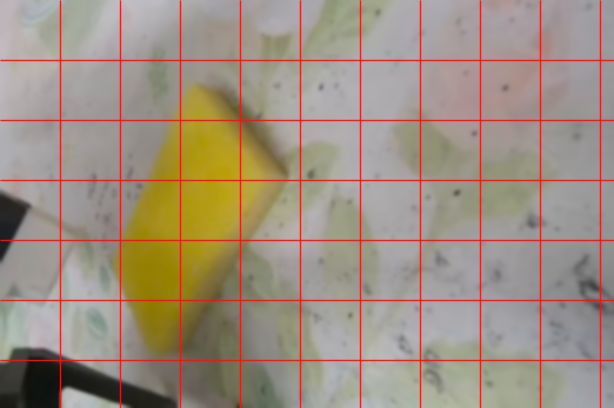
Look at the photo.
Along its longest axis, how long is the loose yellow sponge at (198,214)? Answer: Looks like 11.8 cm.
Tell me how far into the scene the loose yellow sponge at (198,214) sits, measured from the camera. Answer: The camera is 23.4 cm from the loose yellow sponge at (198,214).
